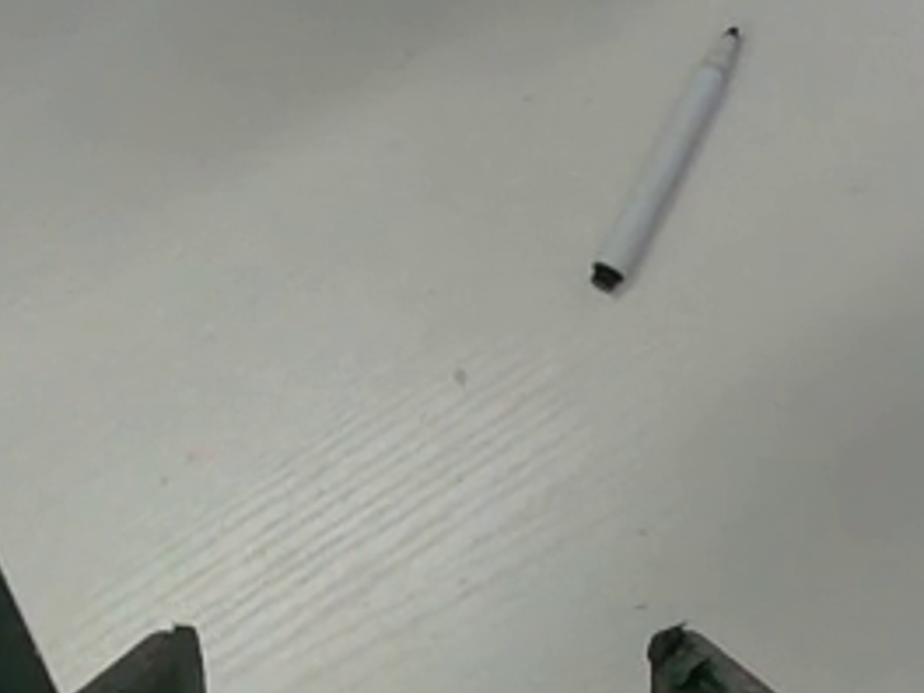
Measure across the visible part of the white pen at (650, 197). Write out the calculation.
Physical size ≈ 8.6 cm
Opposite edges: (606, 287), (734, 31)
Size in the image = √((734 − 606)² + (287 − 31)²) = 286 px
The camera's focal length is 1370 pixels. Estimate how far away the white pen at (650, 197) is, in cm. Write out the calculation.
Depth = focal length × physical size ÷ size in the image = 1370 × 8.6 ÷ 286 = 41.2 cm
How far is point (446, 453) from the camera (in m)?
0.39
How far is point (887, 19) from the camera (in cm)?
38.9
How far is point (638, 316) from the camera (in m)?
0.39
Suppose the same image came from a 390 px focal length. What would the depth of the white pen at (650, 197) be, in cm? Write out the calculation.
Depth = focal length × physical size ÷ size in the image = 390 × 8.6 ÷ 286 = 11.7 cm
